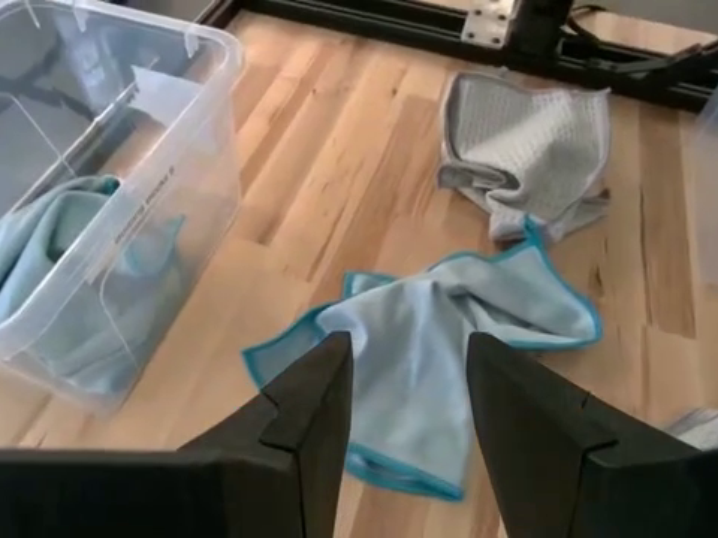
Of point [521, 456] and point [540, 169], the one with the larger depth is point [540, 169].
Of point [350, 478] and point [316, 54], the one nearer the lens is point [350, 478].
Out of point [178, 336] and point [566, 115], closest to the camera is point [178, 336].
